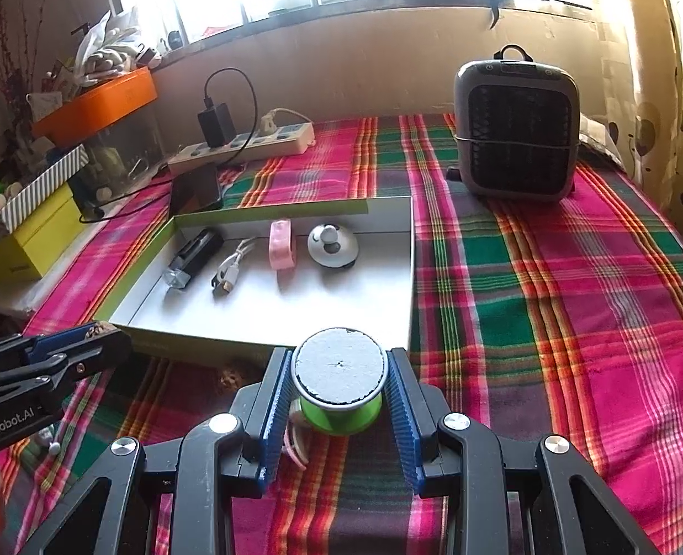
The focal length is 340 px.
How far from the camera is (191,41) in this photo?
1.711 feet

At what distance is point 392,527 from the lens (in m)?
0.128

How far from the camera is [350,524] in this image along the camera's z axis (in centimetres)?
13.3

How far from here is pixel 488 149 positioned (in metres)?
0.269

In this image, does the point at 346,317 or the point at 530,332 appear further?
the point at 346,317

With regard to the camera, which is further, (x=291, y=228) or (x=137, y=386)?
(x=291, y=228)

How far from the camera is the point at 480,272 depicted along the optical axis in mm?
240

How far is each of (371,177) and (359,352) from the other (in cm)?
29.4

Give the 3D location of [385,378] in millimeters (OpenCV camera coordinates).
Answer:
(15, 34, 112)

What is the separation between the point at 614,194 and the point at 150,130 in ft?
2.663

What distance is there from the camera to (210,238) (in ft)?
0.997

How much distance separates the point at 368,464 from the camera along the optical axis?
156 millimetres

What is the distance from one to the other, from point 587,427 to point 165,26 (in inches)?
34.63

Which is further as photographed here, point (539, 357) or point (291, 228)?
point (291, 228)

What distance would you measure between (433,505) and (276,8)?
0.711 m

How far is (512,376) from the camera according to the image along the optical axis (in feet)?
0.575

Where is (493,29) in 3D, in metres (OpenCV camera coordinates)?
(0.263, -0.421, 0.423)
